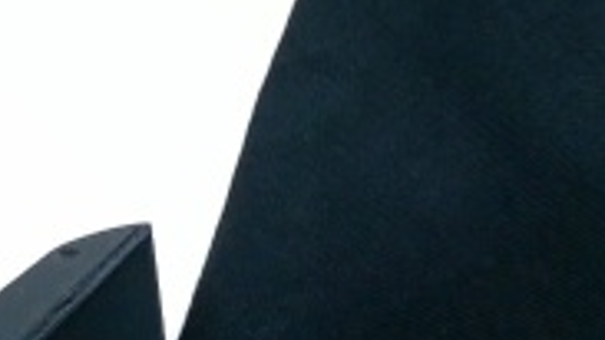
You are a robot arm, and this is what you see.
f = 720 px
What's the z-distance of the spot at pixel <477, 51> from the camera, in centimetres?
approx. 14 centimetres

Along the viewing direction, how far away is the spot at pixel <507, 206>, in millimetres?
approx. 127 millimetres

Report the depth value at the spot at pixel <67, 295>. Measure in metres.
approx. 0.08 metres

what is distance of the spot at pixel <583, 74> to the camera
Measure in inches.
approx. 6 inches

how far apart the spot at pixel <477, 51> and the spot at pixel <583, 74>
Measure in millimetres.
approx. 22 millimetres

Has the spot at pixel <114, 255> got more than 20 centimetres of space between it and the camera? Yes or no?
no

